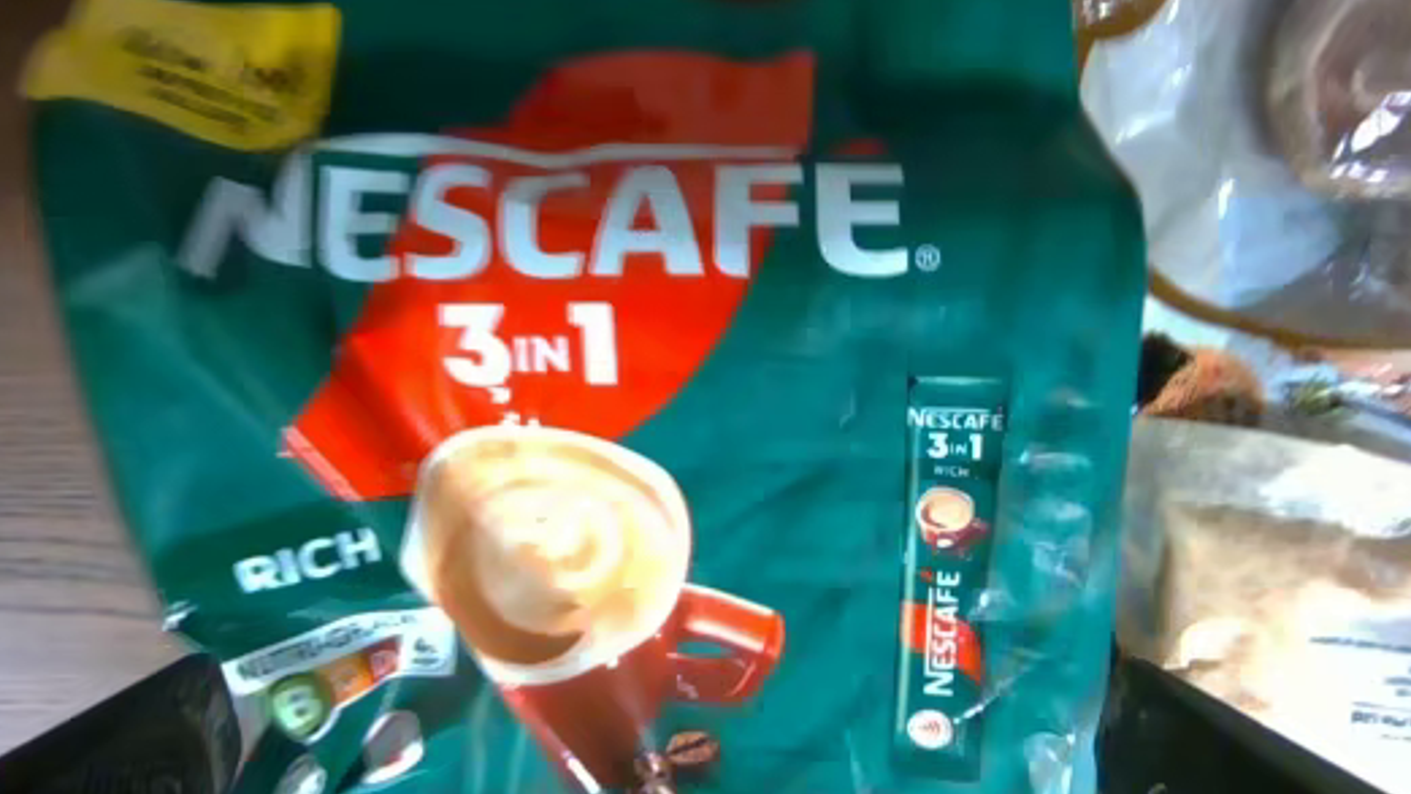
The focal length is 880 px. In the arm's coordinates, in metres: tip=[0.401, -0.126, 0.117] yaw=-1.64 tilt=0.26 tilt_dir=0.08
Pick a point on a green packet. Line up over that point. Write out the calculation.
Green packet: at (602, 285)
Where the gripper would land: (684, 510)
Offset right in the image ≈ -0.015 m
Offset up in the image ≈ 0.041 m
Image right, in the arm's axes = (cos(yaw), sin(yaw)) = (cos(-1.64), sin(-1.64)) = (-0.069, -0.998)
Image up, in the arm's axes = (-sin(yaw), cos(yaw)) = (0.998, -0.069)
Move = offset right · image right + offset up · image up = -0.015 · (-0.069, -0.998) + 0.041 · (0.998, -0.069) = (0.042, 0.012) m
Goal = tip + move = (0.401, -0.126) + (0.042, 0.012) = (0.443, -0.114) m
Distance to move = √(0.042² + 0.012²) = 0.044 m
Lined up before moving (within 0.02 m)? 0.044 ≥ 0.02, so no
